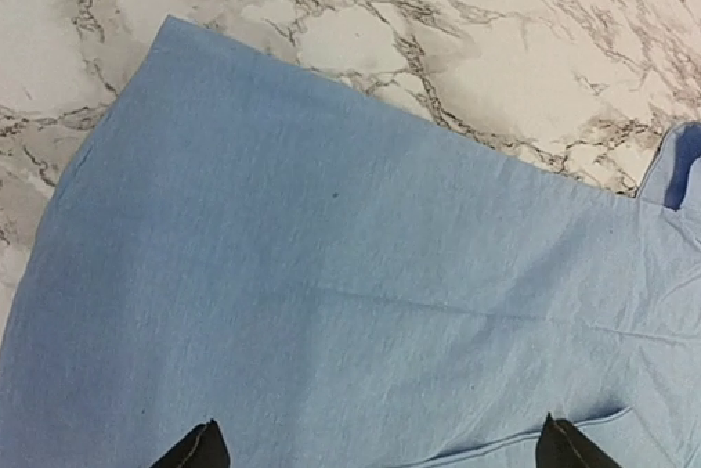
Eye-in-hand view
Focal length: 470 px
- Lateral offset, tool tip to the blue cloth at column 275, row 255? Reply in plain English.
- It comes to 0.047 m left.
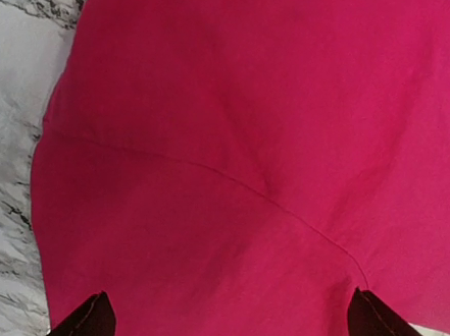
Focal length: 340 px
- Lateral offset, tool tip to the garment at column 295, row 119? Reply in plain English.
- It comes to 0.026 m right.
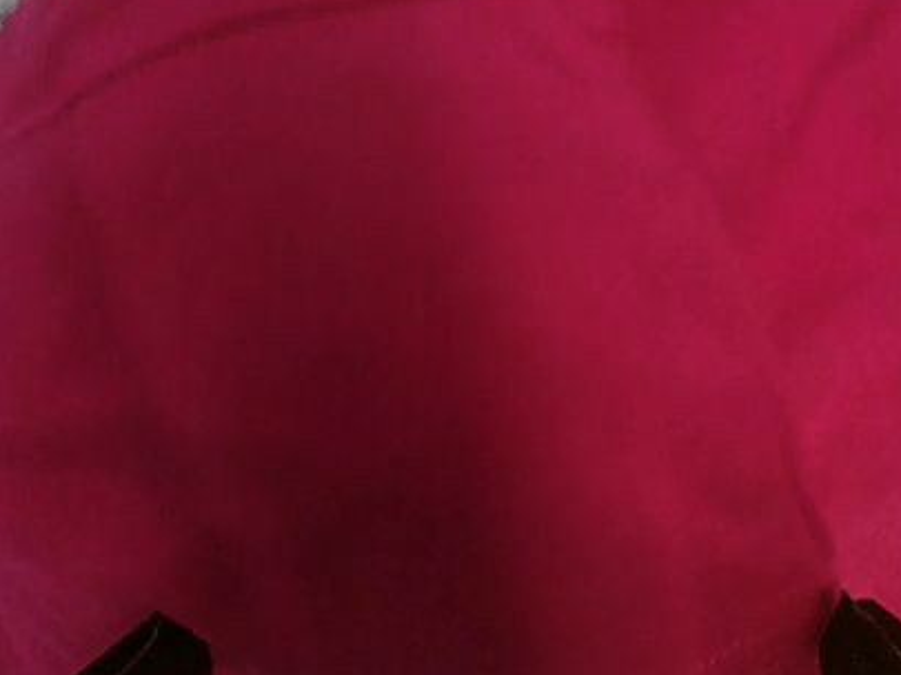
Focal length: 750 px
- Lateral offset, tool tip to the garment at column 478, row 165? Reply in plain English.
- It comes to 0.005 m left.
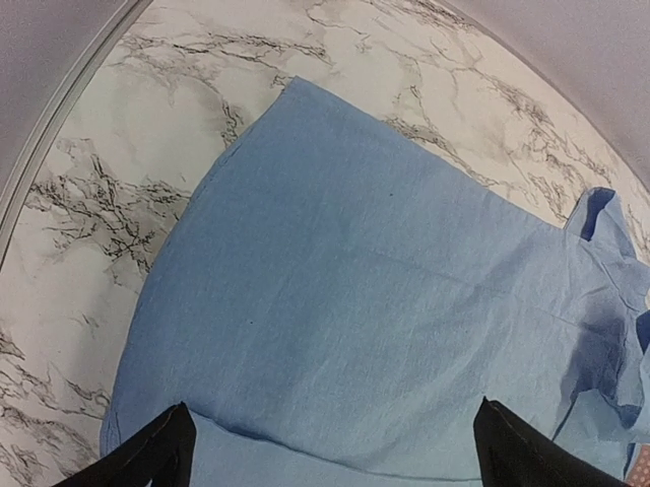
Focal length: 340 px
- Lateral offset, tool tip to the blue cloth at column 341, row 293? Reply in plain English.
- It comes to 0.006 m right.
